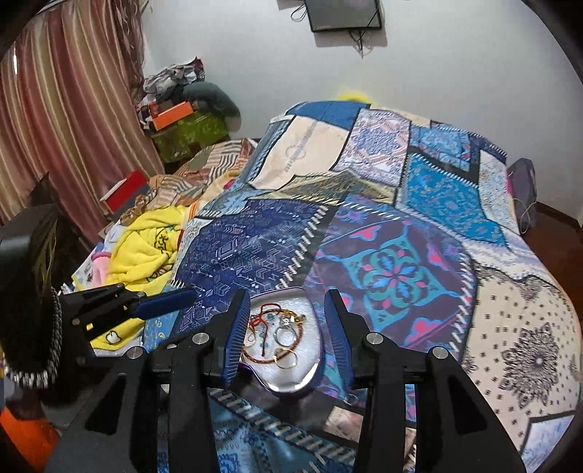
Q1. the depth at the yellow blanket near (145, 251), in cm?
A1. 45.4 centimetres.

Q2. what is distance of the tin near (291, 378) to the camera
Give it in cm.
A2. 16.1 centimetres.

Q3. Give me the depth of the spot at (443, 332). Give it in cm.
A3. 17.2 centimetres.

